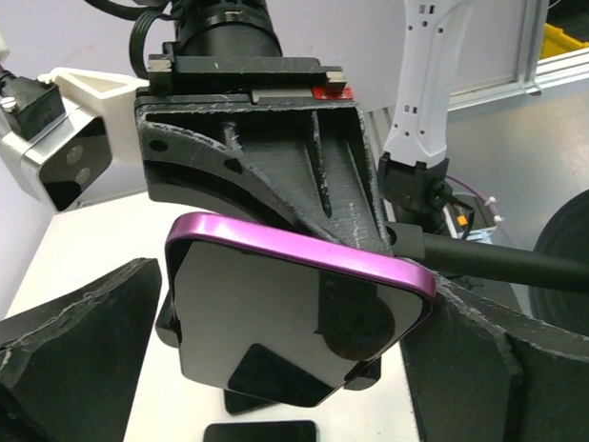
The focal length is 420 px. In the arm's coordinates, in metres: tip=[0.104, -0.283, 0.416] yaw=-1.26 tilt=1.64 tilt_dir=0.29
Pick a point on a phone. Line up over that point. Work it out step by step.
Phone: pixel (296, 304)
Going straight down, the gripper lands: below the image
Offset right in the image ≈ 0.012 m
Offset up in the image ≈ -0.026 m, after correcting for the viewing angle (in raw pixels, the point is above the landing spot)
Image right, in the arm's axes = (cos(yaw), sin(yaw)) = (cos(-1.26), sin(-1.26)) = (0.306, -0.952)
Image up, in the arm's axes = (-sin(yaw), cos(yaw)) = (0.952, 0.306)
Move = offset right × image right + offset up × image up = 0.012 × (0.306, -0.952) + (-0.026) × (0.952, 0.306) = (-0.021, -0.019) m
Goal = tip + move = (0.104, -0.283) + (-0.021, -0.019) = (0.083, -0.302) m
Length of the move = √((-0.021)² + (-0.019)²) = 0.028 m
Already lined up (within 0.02 m)? 0.028 ≥ 0.02, so no
